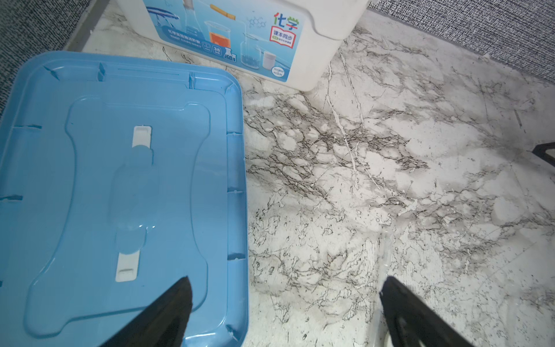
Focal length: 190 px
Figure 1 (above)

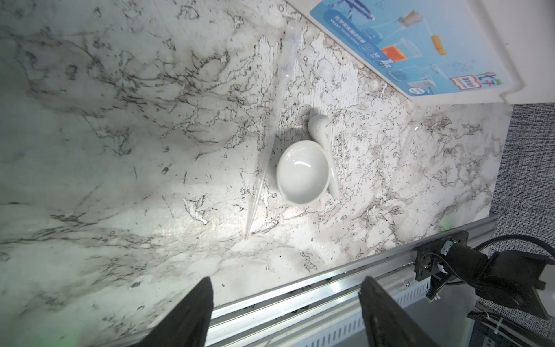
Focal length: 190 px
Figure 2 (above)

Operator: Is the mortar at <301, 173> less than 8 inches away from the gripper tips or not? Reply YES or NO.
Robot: YES
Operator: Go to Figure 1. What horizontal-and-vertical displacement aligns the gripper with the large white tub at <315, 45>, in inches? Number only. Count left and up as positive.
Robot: -1.5, +4.6
